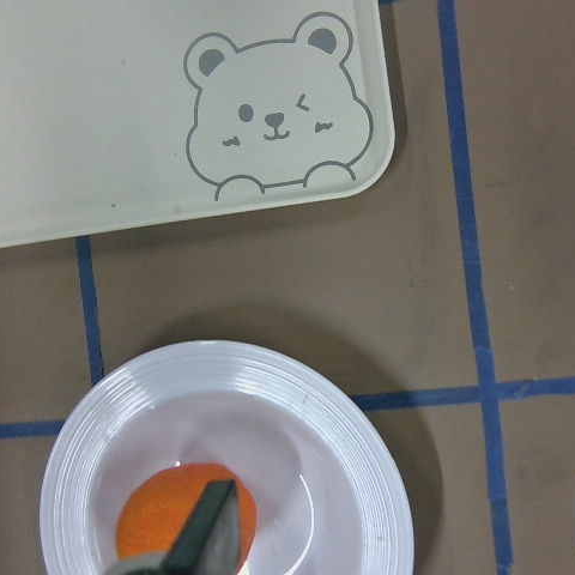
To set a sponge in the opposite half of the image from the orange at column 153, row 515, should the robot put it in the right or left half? Right.
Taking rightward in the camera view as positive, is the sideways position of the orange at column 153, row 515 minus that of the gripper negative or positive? Negative.
